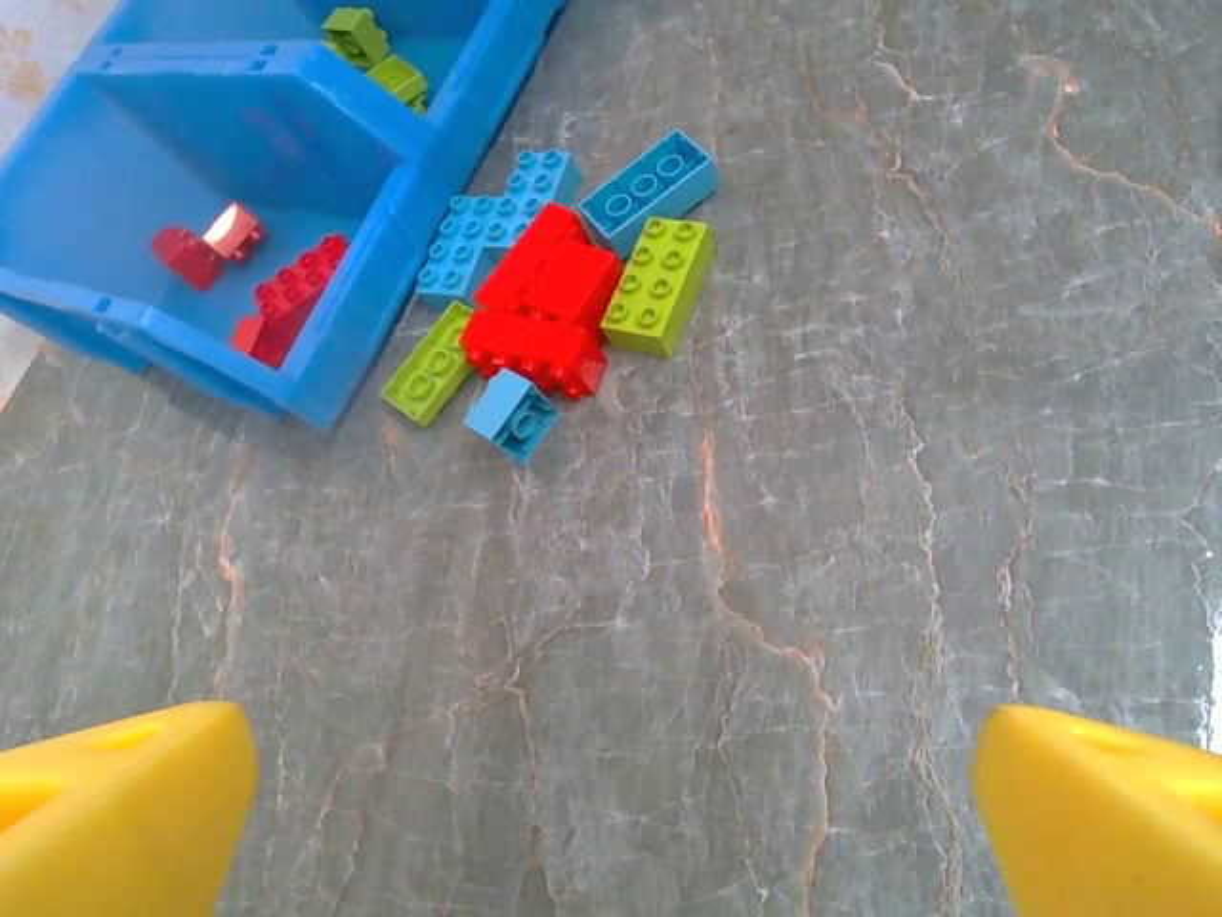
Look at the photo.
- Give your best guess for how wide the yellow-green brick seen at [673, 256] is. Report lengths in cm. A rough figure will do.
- ~3 centimeters
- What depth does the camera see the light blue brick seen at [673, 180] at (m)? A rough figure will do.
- ~0.37 meters
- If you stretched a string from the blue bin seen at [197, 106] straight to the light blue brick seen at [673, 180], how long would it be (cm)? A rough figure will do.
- ~27 centimeters
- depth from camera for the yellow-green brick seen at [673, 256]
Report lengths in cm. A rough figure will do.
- ~35 centimeters
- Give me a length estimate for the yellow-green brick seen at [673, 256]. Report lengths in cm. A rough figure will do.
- ~7 centimeters
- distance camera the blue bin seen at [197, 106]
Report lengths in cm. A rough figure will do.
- ~42 centimeters
